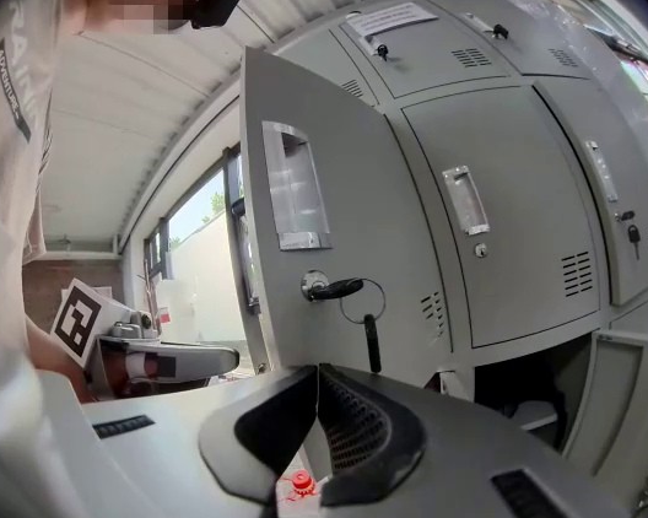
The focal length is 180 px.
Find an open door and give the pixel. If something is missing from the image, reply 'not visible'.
x=349, y=222
